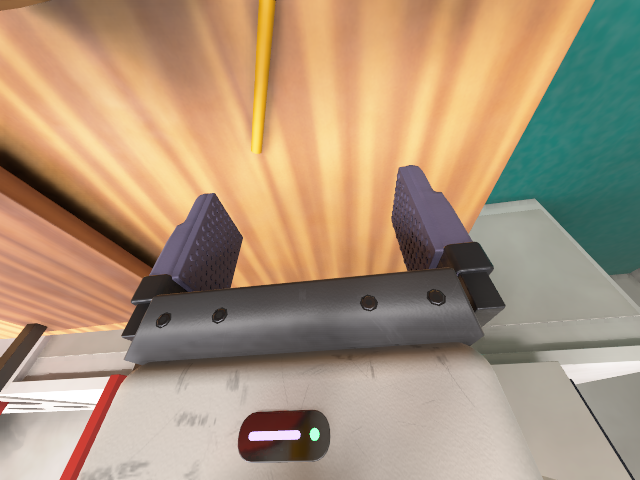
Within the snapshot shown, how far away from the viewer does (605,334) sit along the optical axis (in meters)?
0.879

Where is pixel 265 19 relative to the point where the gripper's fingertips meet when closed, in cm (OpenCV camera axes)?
(-3.4, -14.2, 3.5)

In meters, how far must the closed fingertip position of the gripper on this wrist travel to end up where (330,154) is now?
0.154

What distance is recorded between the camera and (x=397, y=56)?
19.3cm

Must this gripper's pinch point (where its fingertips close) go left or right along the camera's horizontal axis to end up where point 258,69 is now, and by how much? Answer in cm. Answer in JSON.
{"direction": "left", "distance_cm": 4.5}

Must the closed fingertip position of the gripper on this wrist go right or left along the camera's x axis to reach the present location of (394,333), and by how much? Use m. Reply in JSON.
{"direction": "right", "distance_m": 0.024}

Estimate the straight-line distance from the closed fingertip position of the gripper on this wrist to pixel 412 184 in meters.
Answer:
0.056

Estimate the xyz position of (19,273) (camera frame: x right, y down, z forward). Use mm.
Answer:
(-459, 51, 346)

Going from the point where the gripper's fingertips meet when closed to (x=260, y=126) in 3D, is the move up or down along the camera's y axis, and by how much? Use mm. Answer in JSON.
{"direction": "up", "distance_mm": 93}

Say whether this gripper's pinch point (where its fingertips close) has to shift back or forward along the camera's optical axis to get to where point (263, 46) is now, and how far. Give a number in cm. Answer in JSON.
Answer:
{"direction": "forward", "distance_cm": 4.7}

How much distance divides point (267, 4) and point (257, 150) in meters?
0.113

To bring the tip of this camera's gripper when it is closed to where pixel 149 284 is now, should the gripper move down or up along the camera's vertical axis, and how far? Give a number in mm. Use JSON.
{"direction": "down", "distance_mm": 35}

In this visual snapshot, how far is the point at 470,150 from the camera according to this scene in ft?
0.857

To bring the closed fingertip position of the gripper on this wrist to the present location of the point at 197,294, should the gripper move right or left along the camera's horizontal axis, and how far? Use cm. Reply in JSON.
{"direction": "left", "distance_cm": 3.3}

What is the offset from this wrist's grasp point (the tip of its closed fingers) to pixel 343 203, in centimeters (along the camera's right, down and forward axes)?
(3.9, -3.2, 18.9)

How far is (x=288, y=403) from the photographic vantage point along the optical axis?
0.163 ft

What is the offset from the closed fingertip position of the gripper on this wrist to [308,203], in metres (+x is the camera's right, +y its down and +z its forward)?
(-0.010, -0.032, 0.187)

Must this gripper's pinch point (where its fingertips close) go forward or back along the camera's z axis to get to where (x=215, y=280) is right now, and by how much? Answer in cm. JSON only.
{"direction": "back", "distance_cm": 1.9}
